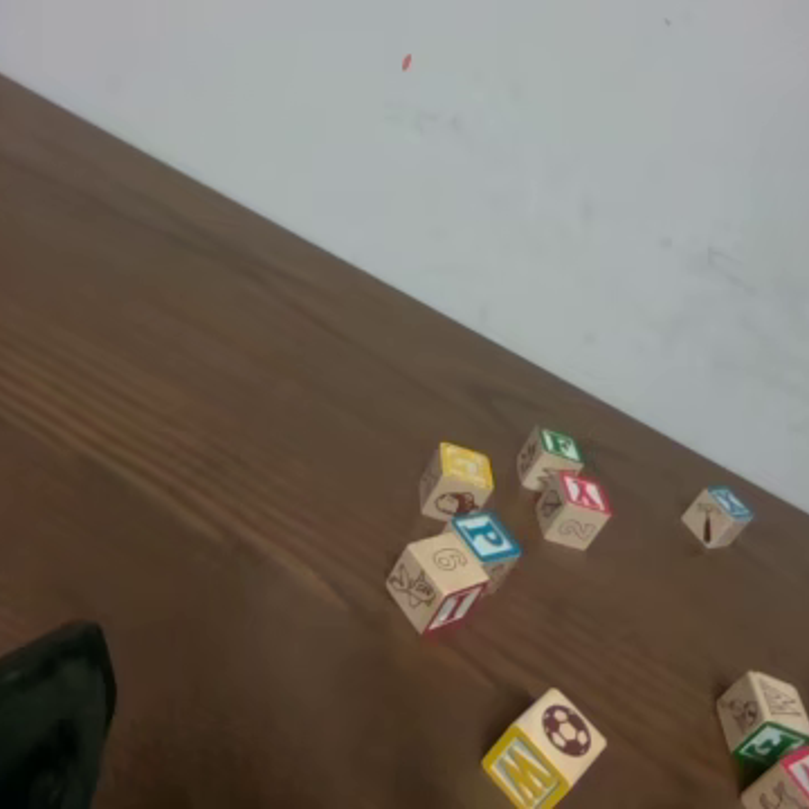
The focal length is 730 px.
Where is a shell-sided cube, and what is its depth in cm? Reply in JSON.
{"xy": [574, 506], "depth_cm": 41.5}
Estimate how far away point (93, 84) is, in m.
0.615
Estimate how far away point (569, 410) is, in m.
0.585
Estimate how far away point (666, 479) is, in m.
0.561
